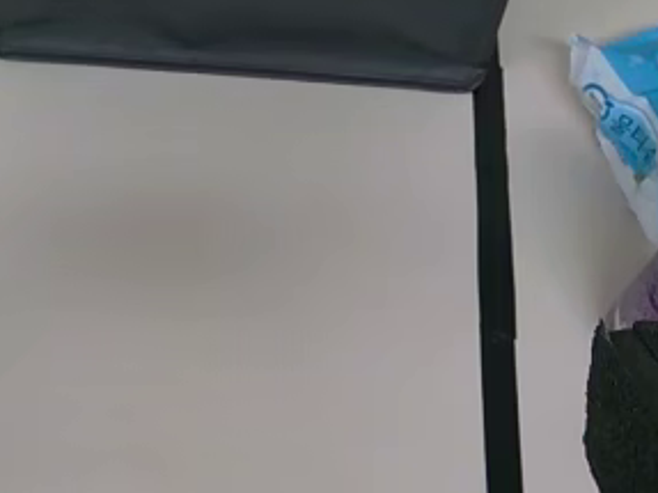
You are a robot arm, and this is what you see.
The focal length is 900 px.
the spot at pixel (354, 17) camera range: 19.5 inches
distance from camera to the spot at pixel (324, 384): 17.8 inches
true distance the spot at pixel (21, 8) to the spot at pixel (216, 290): 7.4 inches
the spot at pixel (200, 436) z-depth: 17.2 inches
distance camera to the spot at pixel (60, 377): 17.6 inches
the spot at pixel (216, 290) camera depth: 18.6 inches
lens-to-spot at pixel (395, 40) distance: 20.0 inches
